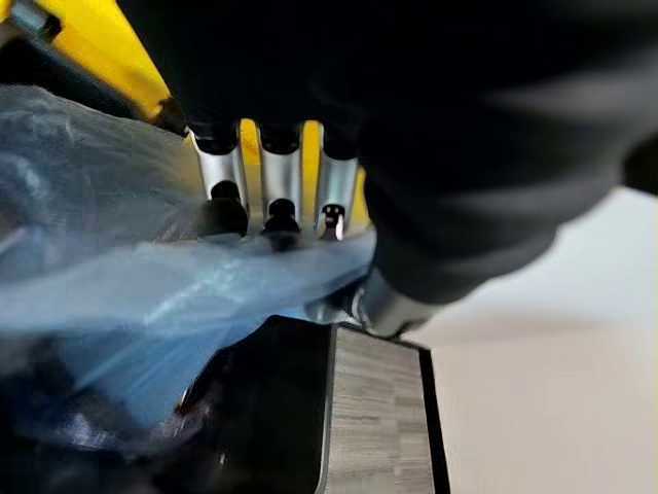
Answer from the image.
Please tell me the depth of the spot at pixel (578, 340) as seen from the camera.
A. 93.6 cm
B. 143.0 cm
A
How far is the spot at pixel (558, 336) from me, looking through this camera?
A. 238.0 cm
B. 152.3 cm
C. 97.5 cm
C
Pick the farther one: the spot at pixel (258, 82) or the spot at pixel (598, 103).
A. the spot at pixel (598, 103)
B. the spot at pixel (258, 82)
B
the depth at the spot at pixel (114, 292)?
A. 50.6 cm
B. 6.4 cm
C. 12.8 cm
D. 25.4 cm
C
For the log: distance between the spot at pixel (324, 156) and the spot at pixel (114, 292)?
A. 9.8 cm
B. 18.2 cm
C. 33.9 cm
A
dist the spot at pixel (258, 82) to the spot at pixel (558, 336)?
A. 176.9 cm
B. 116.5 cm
B
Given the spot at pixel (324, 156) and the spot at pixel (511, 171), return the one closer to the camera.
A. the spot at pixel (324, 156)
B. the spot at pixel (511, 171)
B
